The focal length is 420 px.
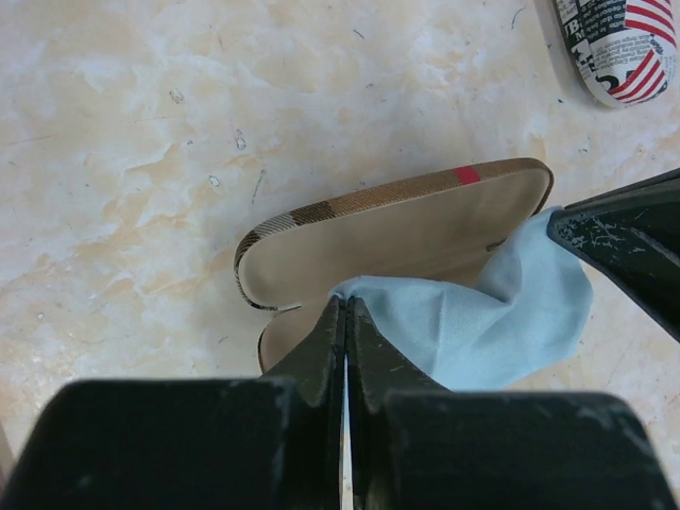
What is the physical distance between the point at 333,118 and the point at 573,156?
0.15 m

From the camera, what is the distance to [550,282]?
175 mm

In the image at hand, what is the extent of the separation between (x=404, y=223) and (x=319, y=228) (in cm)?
5.0

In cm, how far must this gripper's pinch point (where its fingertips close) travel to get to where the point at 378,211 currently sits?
4.8

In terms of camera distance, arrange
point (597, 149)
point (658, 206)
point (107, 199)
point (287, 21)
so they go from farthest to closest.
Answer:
point (597, 149), point (287, 21), point (107, 199), point (658, 206)

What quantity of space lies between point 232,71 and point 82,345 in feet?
0.51

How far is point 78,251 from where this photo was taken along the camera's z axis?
0.645 ft

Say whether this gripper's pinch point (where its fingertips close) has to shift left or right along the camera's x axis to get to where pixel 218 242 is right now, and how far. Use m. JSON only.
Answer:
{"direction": "left", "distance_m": 0.065}

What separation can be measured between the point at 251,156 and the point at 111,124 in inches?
2.72

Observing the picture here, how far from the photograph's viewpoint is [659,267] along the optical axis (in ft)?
0.45

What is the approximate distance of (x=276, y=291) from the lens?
0.21 meters

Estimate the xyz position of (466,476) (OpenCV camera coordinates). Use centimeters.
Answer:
(0.9, 1.6, 2.9)

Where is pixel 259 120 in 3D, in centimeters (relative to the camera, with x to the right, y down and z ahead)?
(-4.5, -7.1, 21.8)

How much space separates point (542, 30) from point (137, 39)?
0.24 metres

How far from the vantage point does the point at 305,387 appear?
75 mm

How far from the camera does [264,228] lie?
0.541 feet

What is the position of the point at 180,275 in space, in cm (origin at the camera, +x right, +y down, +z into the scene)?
(-8.2, 1.0, 20.6)

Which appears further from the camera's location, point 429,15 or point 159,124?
point 429,15

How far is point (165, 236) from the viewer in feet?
0.67

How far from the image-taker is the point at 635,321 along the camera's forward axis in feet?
0.85

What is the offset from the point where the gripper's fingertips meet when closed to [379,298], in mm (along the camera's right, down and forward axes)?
(12, -4, 1)

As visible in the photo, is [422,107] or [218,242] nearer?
[218,242]

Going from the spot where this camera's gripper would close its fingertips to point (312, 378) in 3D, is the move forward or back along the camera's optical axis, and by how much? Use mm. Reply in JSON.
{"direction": "back", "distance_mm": 69}

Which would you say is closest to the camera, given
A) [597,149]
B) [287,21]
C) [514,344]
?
[514,344]

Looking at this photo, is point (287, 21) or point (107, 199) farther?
point (287, 21)

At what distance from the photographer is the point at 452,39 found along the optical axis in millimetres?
244

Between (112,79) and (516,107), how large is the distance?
0.738 ft
